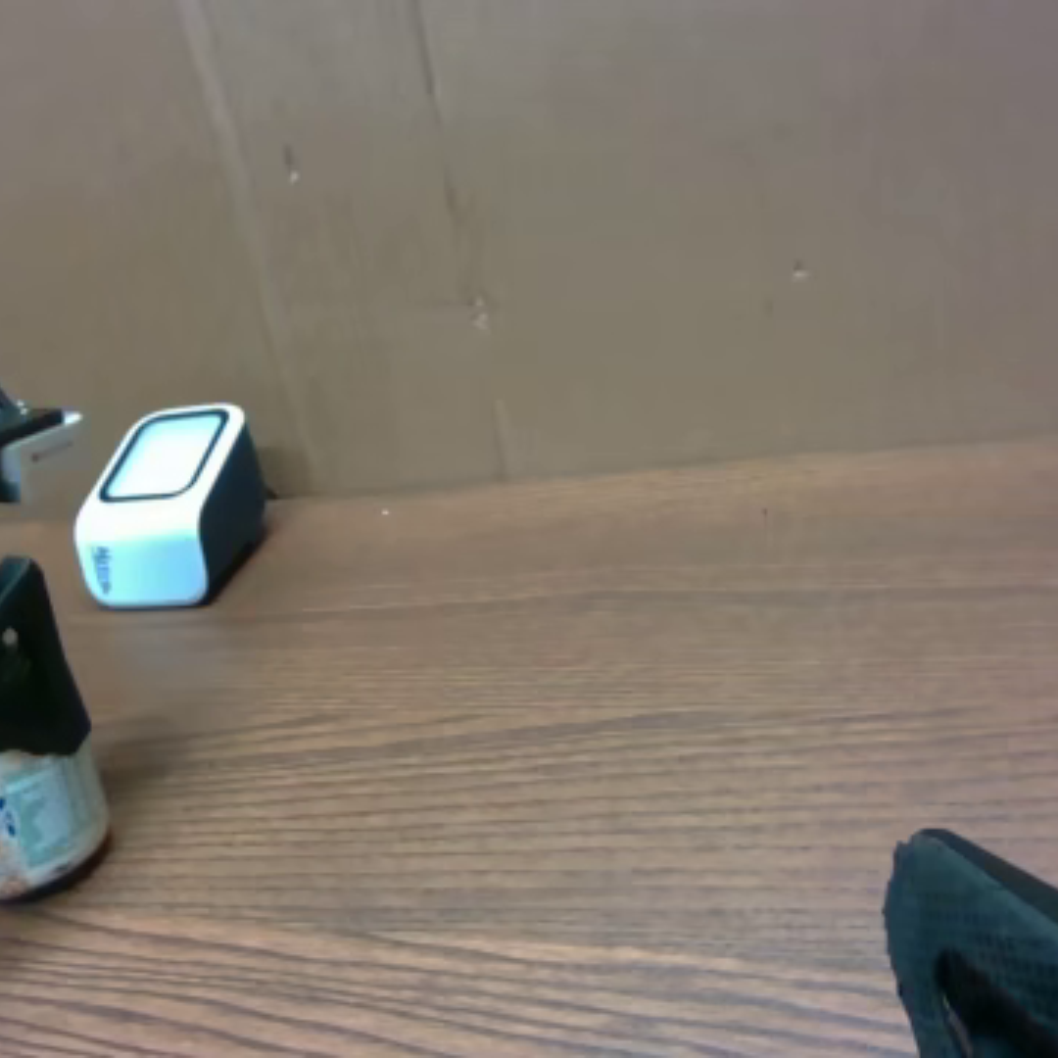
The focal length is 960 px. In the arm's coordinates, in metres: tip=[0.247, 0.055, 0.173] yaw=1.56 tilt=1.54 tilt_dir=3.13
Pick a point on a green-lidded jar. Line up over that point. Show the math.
Green-lidded jar: pixel (16, 821)
Spot straight below the gripper: below the image
Offset right in the image ≈ -0.190 m
Offset up in the image ≈ 0.201 m
Image right, in the arm's axes = (cos(yaw), sin(yaw)) = (cos(1.56), sin(1.56)) = (0.011, 1.000)
Image up, in the arm's axes = (-sin(yaw), cos(yaw)) = (-1.000, 0.011)
Move = offset right × image right + offset up × image up = -0.190 × (0.011, 1.000) + 0.201 × (-1.000, 0.011) = (-0.203, -0.188) m
Target = tip + move = (0.247, 0.055) + (-0.203, -0.188) = (0.044, -0.133) m
Distance to move = √((-0.203)² + (-0.188)²) = 0.277 m
Already lined up (within 0.02 m)? 0.277 ≥ 0.02, so no
